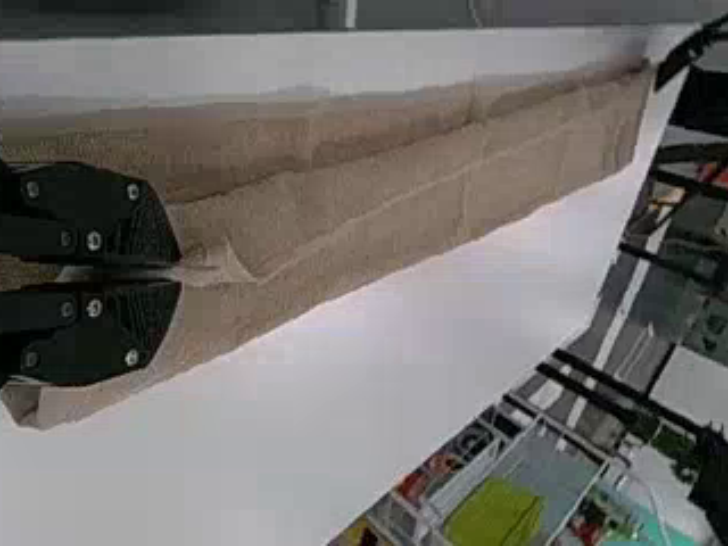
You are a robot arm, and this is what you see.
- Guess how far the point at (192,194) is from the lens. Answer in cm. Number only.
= 28.2
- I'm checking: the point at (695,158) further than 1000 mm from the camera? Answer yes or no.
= Yes
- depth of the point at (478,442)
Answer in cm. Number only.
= 241.8
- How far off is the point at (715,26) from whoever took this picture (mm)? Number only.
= 648
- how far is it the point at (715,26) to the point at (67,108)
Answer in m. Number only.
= 0.769
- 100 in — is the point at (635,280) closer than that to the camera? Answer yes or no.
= No
